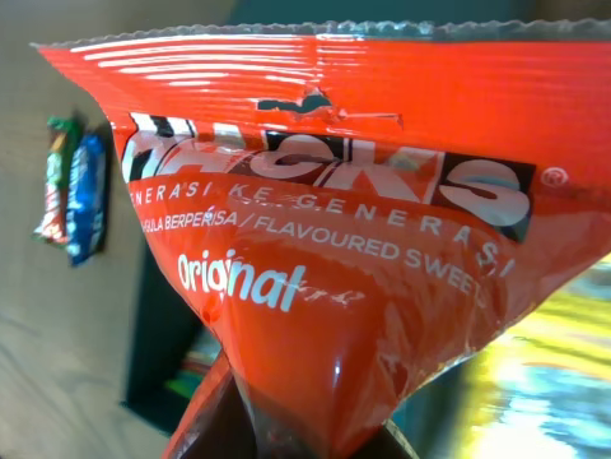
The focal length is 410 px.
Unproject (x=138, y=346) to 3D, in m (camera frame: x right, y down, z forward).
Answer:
(-0.121, 0.084, 0.293)

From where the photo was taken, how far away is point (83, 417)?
0.449m

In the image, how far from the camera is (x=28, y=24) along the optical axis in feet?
1.668

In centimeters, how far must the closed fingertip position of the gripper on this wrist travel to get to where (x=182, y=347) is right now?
26.1

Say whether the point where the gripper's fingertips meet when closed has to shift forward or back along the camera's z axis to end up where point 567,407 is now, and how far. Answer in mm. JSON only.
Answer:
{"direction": "forward", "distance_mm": 111}

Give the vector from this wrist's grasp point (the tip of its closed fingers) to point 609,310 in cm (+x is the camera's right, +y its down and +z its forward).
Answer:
(14.7, 0.4, 10.4)

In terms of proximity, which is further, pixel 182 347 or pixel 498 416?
pixel 182 347

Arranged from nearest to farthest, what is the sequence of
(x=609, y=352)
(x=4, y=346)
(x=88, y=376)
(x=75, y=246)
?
1. (x=609, y=352)
2. (x=75, y=246)
3. (x=88, y=376)
4. (x=4, y=346)

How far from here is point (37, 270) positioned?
495 mm

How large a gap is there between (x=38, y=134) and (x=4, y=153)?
0.091 m

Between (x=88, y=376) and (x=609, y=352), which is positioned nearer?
(x=609, y=352)

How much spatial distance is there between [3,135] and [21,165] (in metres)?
0.067

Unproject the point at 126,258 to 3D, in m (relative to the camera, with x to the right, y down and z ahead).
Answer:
(-0.181, 0.029, 0.410)

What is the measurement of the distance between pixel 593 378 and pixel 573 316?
0.029 meters

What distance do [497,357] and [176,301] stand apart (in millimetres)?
221

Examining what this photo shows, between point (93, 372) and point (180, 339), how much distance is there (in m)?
0.185

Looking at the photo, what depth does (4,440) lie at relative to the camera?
54.0cm

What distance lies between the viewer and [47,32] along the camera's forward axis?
19.12 inches

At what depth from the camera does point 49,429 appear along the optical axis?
485 millimetres

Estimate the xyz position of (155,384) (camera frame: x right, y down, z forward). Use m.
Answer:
(-0.116, 0.120, 0.315)

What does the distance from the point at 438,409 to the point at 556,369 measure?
0.067m

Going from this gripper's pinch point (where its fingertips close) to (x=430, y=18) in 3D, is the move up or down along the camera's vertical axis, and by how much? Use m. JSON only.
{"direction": "up", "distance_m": 0.154}

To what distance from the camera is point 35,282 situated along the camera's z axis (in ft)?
1.637

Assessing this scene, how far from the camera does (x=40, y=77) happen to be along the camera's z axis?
493 millimetres

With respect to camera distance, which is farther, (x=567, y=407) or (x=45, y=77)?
(x=45, y=77)

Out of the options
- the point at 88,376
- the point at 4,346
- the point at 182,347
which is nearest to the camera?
the point at 182,347

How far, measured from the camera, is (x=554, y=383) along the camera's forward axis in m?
0.208
